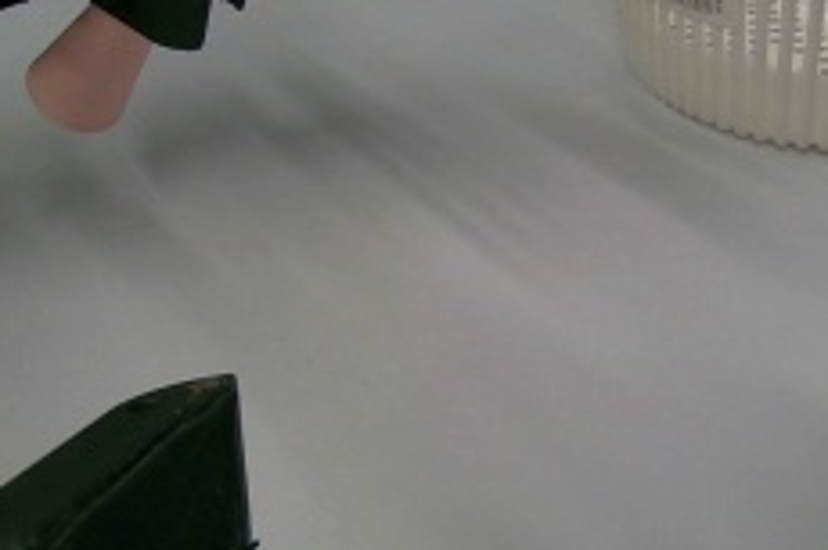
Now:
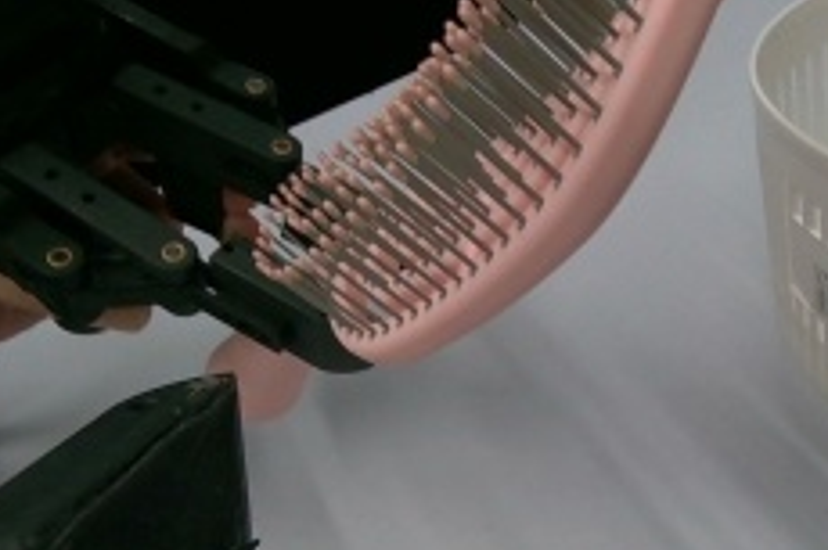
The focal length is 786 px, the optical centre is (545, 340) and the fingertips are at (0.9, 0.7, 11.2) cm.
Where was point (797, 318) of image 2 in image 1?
[638, 17]
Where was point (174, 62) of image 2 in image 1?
out of view
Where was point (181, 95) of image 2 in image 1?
out of view
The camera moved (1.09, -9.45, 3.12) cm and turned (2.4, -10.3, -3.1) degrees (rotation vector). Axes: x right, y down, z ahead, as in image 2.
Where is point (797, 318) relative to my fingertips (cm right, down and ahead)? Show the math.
In image 1: (638, 17)
Lens distortion: small
With the camera's turn undone = (638, 17) rotated by (-2.4, 10.3, 3.1) degrees = (800, 52)
Shift in y = 52 - 318 = -266 px
Pixels from centre = 52 - 340 = -288 px
Depth = (focal length * move down - pixels from centre * move ahead) / shift = (786 * (-9.45) - (-288) * 3.12) / (-266) = (-7427.7 - (-898.56)) / (-266) = -6529.14 / (-266) = 24.5 cm
Right of the camera = (x - centre x) * depth / focal length = (797 - 545) * 24.5 / 786 = 7.9 cm
Down from the camera = (y - centre y) * depth / focal length = (318 - 340) * 24.5 / 786 = -0.7 cm
From the fingertips = (right, down, depth) - fingertips = (7.9, -0.7, 24.5) - (0.9, 0.7, 11.2) = (7.0, -1.4, 13.3) cm
Is that point where the fingertips would close? no
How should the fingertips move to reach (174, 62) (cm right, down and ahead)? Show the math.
In image 1: out of view, so can't triangulate
Estimated depth ≈ 19.9 cm
Right of the camera = (x - centre x) * depth / focal length = (174 - 545) * 19.9 / 786 = -9.4 cm
Down from the camera = (y - centre y) * depth / focal length = (62 - 340) * 19.9 / 786 = -7.0 cm
From the fingertips = (right, down, depth) - fingertips = (-9.4, -7.0, 19.9) - (0.9, 0.7, 11.2) = (-10.3, -7.7, 8.7) cm
Is that point where the fingertips would close? no
